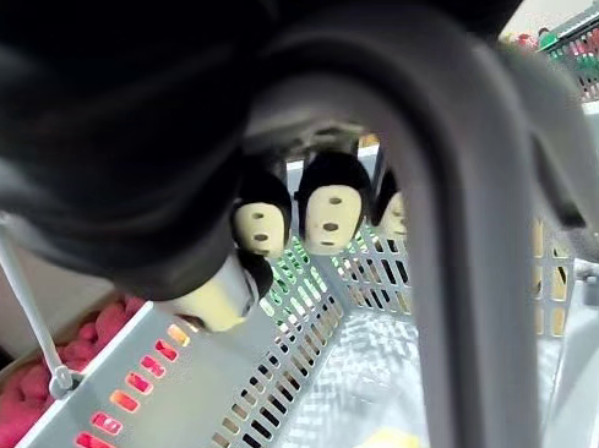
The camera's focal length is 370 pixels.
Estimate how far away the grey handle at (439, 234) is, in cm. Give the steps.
Physical size ≈ 6.4 cm
Edge pixels: (333, 14), (540, 442)
Size in the image = sqrt((540 - 333)^2 + (442 - 14)^2) = 475 px
Depth = focal length * physical size / size in the image = 370 * 6.4 / 475 = 5.0 cm
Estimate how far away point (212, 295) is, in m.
0.093
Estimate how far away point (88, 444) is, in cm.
24.4
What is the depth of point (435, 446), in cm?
5.5
